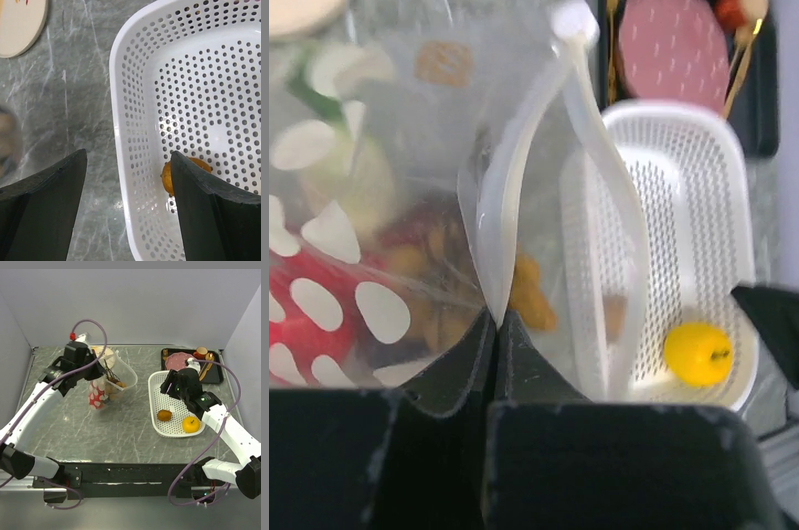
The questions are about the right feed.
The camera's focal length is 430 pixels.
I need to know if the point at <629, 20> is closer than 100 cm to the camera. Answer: Yes
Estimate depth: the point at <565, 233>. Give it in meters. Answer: 0.452
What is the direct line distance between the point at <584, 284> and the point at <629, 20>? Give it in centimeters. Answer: 34.4
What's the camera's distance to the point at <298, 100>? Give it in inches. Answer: 13.9
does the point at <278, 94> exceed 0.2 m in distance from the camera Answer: Yes
